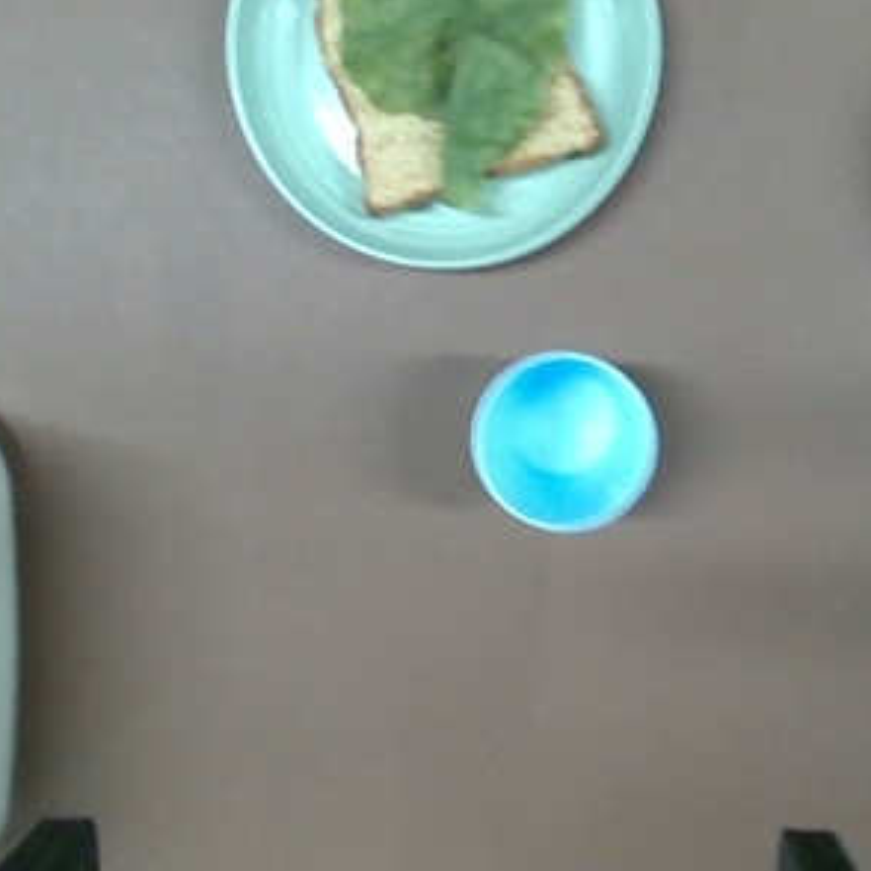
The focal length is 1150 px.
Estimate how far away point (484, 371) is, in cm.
57.3
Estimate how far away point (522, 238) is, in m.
0.54
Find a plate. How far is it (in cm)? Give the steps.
Position in the image: (297, 125)
Edges: (226, 45), (662, 45)
Size in the image = 662 − 226 = 436 px
True size ≈ 20.1 cm
Depth = focal length × true size ÷ size in the image = 1150 × 20.1 ÷ 436 = 53.0 cm
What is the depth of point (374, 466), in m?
0.58
